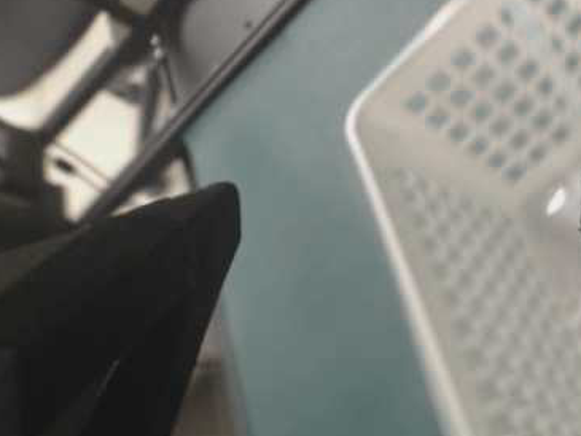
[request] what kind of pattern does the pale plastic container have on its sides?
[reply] it has rows of small squarish holes in a grid.
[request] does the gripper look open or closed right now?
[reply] looks closed
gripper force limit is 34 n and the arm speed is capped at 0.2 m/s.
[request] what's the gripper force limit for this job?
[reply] 34 n
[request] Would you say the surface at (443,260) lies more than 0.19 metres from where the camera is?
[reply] yes
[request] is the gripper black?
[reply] yes, the gripper is black.
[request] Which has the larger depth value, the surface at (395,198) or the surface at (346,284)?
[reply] the surface at (346,284)
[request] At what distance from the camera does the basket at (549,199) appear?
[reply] 0.520 metres
